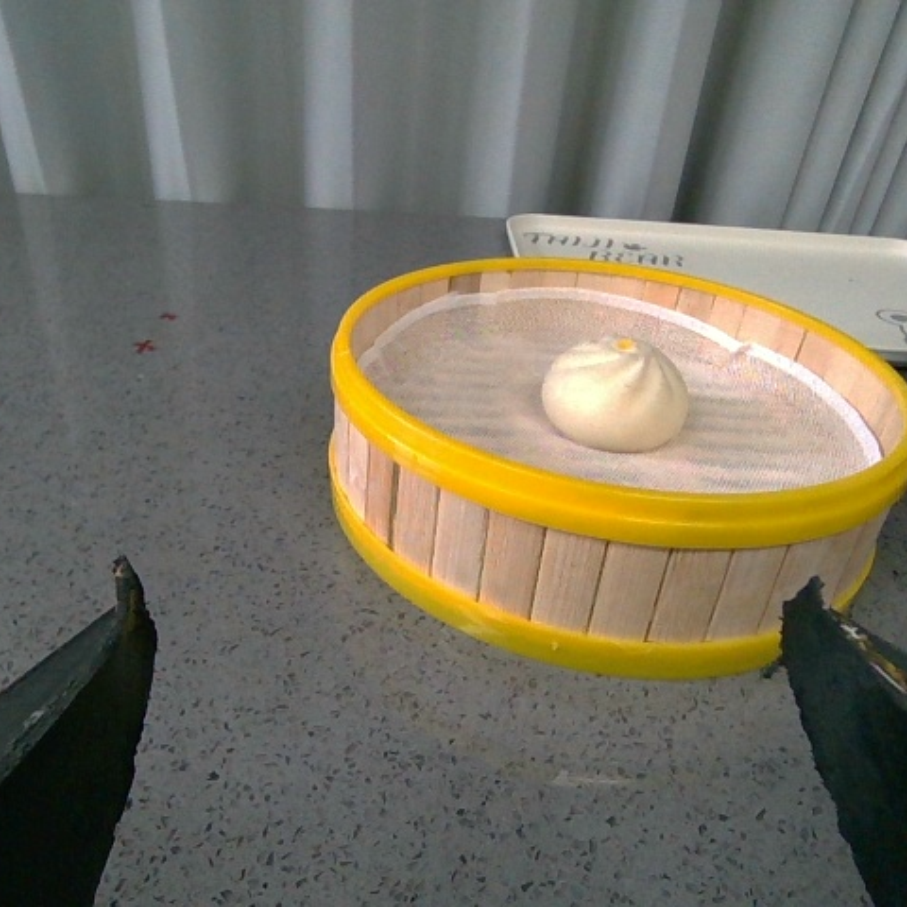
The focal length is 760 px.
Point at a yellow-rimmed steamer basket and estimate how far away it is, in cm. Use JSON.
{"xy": [603, 577], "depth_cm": 21.6}
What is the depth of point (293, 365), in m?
0.419
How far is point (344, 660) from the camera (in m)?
0.235
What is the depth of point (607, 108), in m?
0.679
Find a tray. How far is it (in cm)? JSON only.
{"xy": [889, 291], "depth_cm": 59.4}
